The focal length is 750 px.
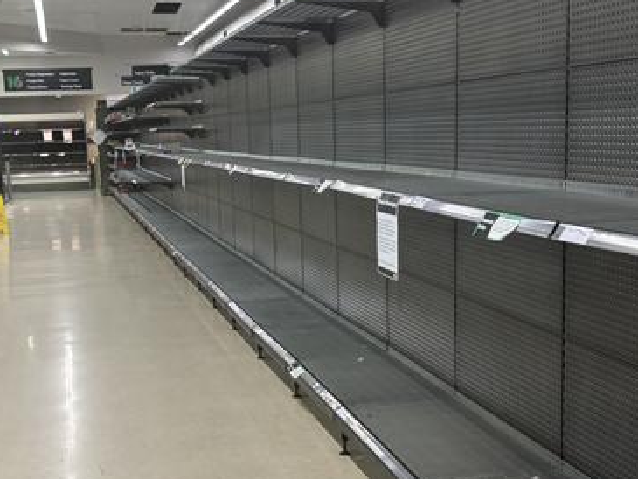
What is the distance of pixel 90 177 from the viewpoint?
23.9m

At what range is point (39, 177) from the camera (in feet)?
77.8

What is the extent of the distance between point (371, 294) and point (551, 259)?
1.88m

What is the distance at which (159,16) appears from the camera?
1818 centimetres

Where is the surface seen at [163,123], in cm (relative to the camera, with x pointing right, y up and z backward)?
(-290, 216, -1383)

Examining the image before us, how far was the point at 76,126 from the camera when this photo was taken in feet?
78.5

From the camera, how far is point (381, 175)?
13.5 feet

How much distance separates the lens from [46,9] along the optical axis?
55.6ft

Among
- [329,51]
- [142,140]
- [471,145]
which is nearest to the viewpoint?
[471,145]

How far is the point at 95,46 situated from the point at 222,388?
64.0 feet

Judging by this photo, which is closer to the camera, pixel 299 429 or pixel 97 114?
pixel 299 429

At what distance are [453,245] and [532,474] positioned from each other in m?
1.17

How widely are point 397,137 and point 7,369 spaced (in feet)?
10.1

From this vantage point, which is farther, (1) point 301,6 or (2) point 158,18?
(2) point 158,18

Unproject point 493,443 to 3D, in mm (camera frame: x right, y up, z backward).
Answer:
(716, -837, -3138)

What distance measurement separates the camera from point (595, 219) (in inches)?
83.0

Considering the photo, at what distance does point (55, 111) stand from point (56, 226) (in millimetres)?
11153

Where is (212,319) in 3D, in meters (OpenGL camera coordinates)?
(-0.92, -0.68, -6.40)

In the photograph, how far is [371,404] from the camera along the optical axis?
142 inches

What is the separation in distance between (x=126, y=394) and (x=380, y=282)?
167 centimetres

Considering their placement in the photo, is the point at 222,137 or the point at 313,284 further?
the point at 222,137

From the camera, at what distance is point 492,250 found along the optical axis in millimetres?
3312

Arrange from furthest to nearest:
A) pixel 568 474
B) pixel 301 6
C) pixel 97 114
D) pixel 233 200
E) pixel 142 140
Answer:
1. pixel 97 114
2. pixel 142 140
3. pixel 233 200
4. pixel 301 6
5. pixel 568 474
